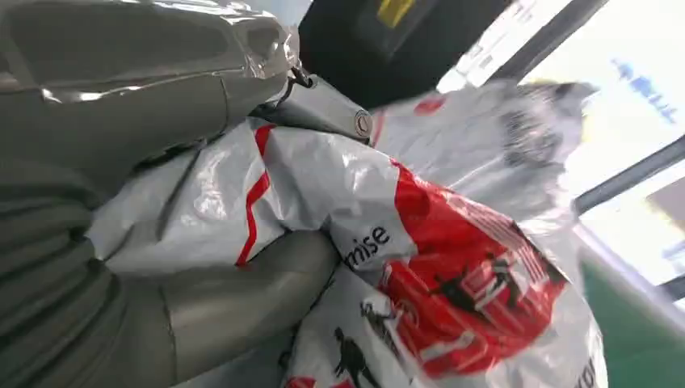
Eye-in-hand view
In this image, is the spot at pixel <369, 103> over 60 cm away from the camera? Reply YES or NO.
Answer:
NO
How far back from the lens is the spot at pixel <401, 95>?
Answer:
39.8 cm
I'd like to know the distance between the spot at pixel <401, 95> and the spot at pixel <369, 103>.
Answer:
3.8 cm
